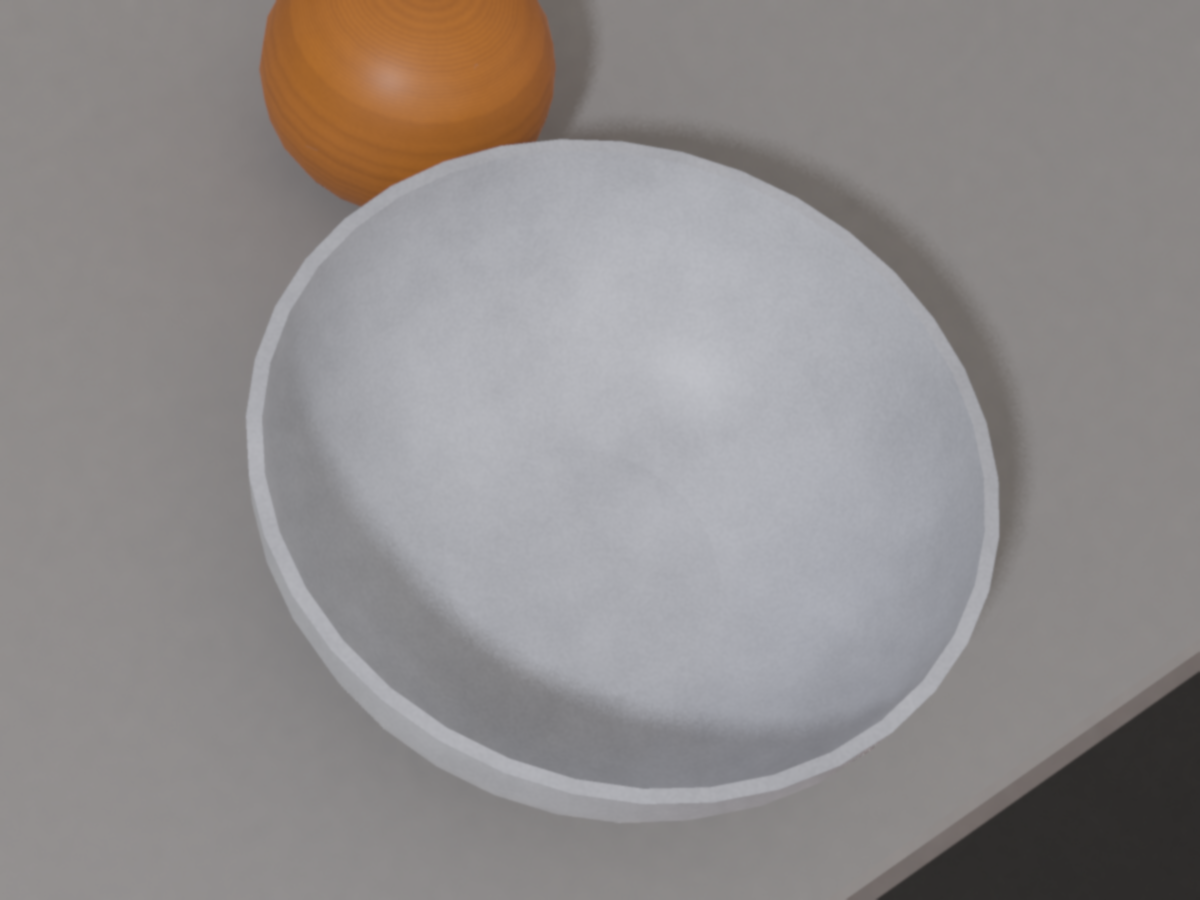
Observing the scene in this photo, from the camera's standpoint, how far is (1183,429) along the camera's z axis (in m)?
0.627

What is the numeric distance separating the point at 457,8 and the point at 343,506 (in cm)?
10.9

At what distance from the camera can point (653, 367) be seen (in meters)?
0.592

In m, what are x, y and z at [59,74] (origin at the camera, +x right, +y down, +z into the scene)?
(-0.124, -0.086, 0.616)

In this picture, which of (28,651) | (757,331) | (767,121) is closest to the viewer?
(28,651)

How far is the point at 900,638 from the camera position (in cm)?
54.8

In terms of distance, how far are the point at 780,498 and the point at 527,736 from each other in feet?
0.268

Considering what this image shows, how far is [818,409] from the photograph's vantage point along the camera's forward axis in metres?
0.583

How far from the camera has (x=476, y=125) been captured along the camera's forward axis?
575 millimetres

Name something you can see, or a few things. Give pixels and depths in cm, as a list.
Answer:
- bowl (619, 480): 58.5 cm

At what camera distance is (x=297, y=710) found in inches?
21.51

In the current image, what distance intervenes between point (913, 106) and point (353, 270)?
175 mm

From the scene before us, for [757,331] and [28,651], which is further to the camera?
[757,331]

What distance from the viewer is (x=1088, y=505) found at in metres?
0.611

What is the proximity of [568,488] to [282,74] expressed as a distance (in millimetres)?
108

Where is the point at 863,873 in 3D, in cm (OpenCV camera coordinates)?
(5.4, 8.7, 55.3)

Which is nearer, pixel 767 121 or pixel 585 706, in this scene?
pixel 585 706

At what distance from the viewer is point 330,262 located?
1.775 ft
